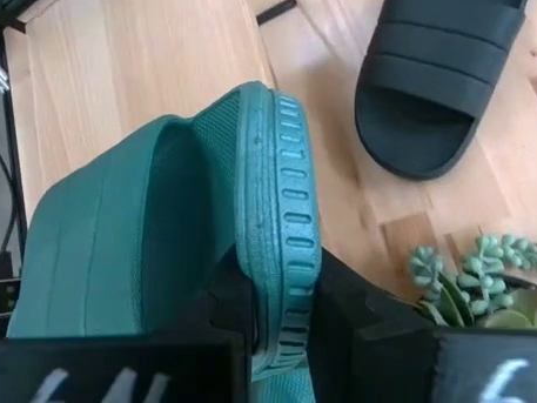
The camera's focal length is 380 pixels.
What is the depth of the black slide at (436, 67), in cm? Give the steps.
Actual span ≈ 8.7 cm
Opposite edges: (370, 45), (493, 87)
Apparent span = √((493 - 370)² + (87 - 45)²) = 130 px
Depth = focal length × actual span / apparent span = 380 × 8.7 / 130 = 25.4 cm
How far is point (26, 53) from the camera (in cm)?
56.3
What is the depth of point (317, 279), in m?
0.082
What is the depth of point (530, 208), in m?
0.268
